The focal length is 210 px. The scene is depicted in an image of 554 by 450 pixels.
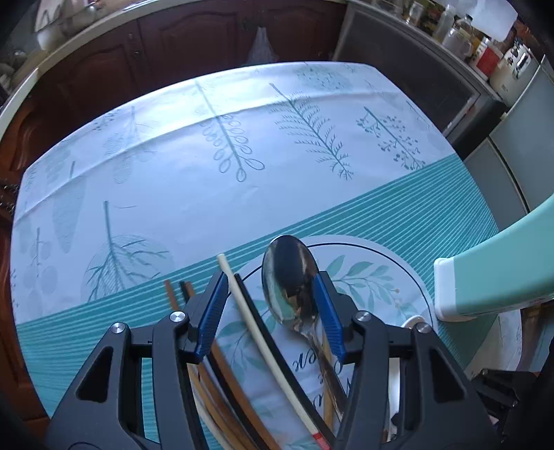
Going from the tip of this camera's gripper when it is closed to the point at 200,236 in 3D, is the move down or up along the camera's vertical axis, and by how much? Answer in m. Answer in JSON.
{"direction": "up", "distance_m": 0.023}

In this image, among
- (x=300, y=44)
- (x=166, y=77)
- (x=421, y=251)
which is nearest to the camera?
(x=421, y=251)

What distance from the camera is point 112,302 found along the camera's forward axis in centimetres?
11.4

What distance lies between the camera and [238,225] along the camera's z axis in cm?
14.6

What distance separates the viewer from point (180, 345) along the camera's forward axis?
65mm

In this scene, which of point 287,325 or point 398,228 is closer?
point 287,325

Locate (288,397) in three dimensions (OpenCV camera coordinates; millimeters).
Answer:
(11, 115, 101)

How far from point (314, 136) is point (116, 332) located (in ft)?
0.670

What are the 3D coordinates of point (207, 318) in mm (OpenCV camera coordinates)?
(-27, 42, 80)

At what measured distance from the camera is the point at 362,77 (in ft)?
0.841

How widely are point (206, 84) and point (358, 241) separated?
0.236 meters

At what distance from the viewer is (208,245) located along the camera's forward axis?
13.8cm

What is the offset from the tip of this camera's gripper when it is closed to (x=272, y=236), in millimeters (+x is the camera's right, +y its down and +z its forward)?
(1, -23, 14)

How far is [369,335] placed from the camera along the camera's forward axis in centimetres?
6.5

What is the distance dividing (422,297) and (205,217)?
7.20 inches

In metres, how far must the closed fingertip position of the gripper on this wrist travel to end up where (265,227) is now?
0.033

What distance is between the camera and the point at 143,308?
4.57 inches

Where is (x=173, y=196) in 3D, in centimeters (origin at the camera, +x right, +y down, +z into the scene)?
(-7.5, -1.7, 15.1)

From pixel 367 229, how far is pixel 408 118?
0.660ft

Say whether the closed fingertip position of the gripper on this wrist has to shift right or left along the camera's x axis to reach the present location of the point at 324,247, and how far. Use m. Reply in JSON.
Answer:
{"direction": "right", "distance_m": 0.037}

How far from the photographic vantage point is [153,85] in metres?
0.484

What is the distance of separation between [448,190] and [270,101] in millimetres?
228

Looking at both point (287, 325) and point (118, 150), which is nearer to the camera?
point (287, 325)

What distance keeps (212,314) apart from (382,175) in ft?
0.582

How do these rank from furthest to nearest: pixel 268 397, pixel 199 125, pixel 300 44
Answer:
pixel 300 44 > pixel 199 125 > pixel 268 397

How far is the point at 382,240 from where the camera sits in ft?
0.492

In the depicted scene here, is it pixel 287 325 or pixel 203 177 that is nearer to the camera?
pixel 287 325
